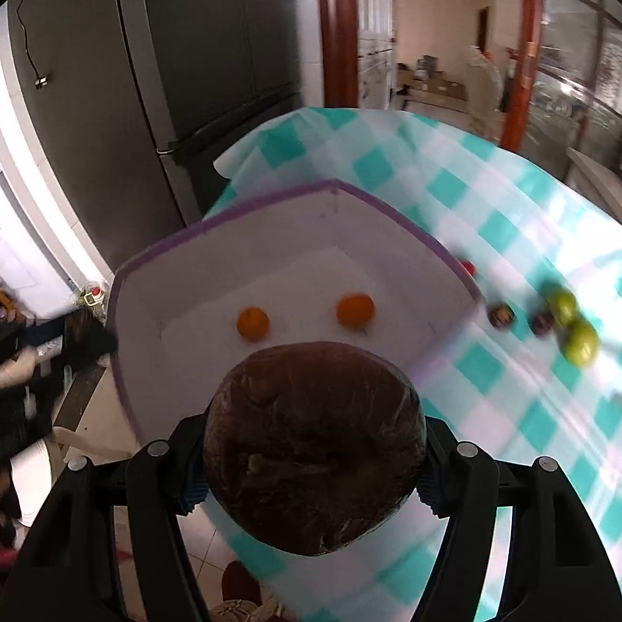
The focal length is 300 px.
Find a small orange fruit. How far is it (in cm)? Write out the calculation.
Position in the image: (253, 322)
Edge pixels: (241, 311), (265, 335)
Size in the image = √((265 - 241)² + (335 - 311)²) = 34 px
Physical size ≈ 3.9 cm
Distance = focal length · physical size / size in the image = 300 · 3.9 / 34 = 34.4 cm
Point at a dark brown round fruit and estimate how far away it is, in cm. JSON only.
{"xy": [314, 435], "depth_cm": 6.1}
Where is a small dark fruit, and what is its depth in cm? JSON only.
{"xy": [500, 314], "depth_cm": 33.6}
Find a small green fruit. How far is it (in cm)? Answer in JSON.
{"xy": [561, 301], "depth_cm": 30.8}
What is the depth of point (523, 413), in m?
0.276
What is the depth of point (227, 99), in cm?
54.5
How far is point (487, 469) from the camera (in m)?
0.063
